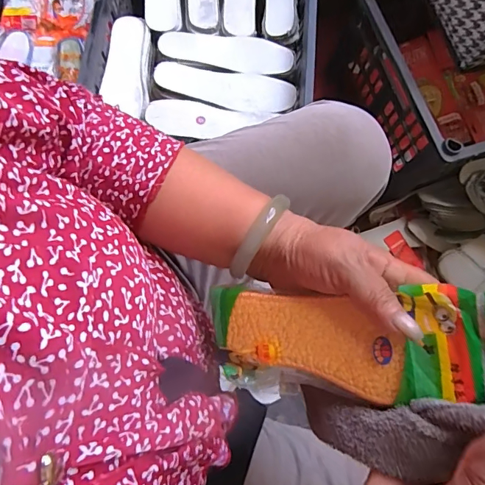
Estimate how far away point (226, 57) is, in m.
0.710
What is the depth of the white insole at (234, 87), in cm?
68.9
